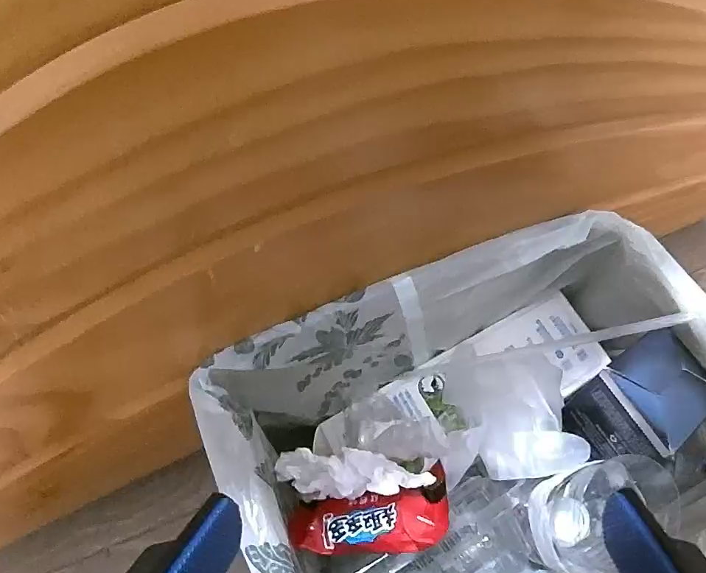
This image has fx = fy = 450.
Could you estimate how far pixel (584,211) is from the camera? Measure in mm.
240 millimeters
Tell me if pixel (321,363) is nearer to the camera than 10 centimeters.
no
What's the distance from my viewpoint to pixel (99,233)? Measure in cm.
11.2 centimeters
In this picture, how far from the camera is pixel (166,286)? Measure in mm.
144 millimeters
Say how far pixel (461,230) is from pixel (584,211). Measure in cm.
9.5 centimeters
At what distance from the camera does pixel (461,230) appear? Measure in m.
0.202 meters
